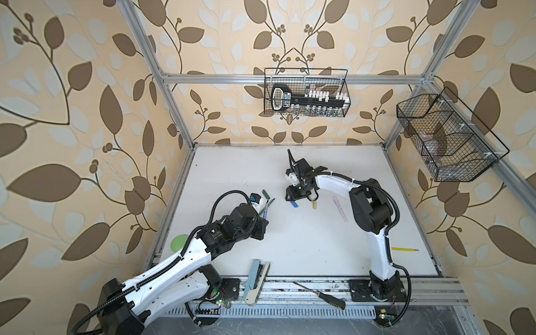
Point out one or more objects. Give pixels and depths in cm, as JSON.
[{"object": "black handled screwdriver", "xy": [340, 304], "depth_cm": 70.2}, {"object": "black socket tool set", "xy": [282, 98], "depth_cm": 84.8}]
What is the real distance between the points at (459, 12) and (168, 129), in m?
1.296
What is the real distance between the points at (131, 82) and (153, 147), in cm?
27.0
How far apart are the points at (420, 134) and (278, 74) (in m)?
0.650
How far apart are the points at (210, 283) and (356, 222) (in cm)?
48.2
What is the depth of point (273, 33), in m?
0.810
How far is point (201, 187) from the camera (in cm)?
105.4
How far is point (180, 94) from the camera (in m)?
1.012
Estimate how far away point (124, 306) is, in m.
0.401
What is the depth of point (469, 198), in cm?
73.4
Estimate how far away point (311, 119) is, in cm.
112.9
